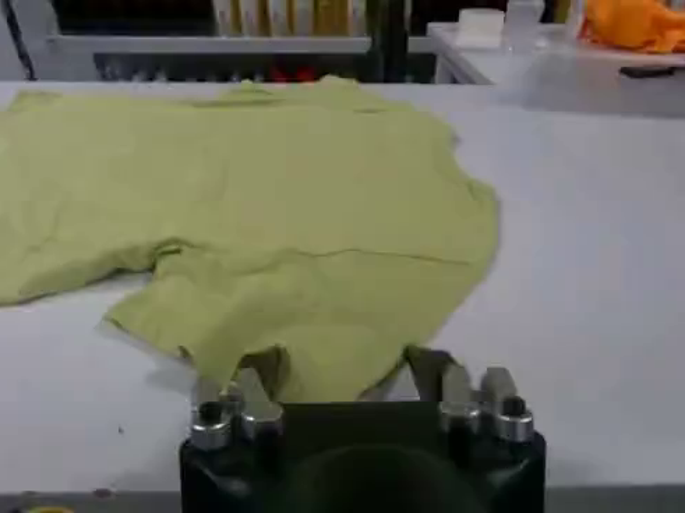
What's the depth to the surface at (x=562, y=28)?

I'd say 111.2 centimetres.

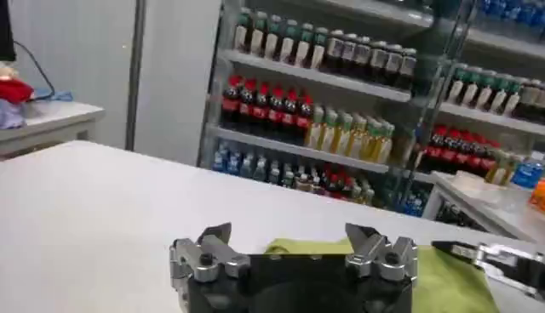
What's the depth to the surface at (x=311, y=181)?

I'd say 143.7 centimetres.

